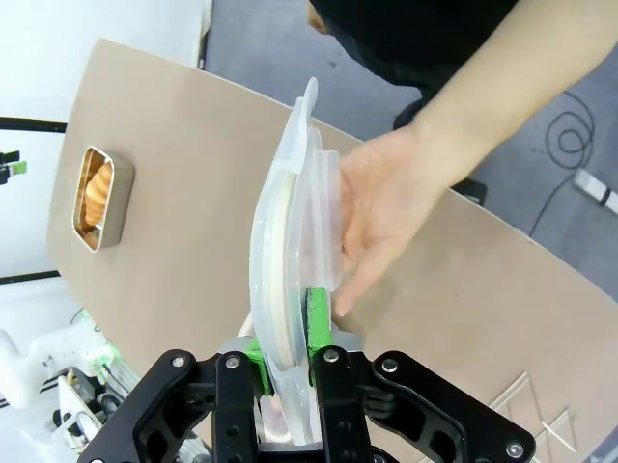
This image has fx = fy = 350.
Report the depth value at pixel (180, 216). 0.532 m
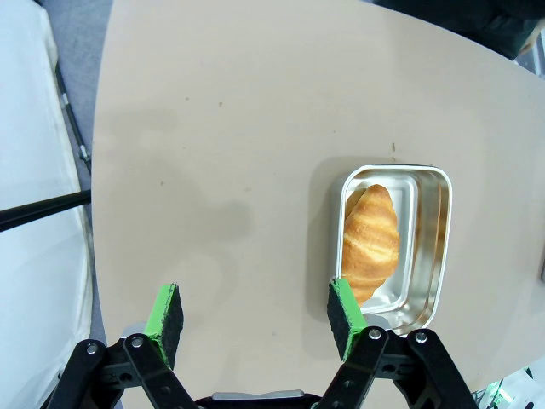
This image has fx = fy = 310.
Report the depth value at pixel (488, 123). 0.336 m
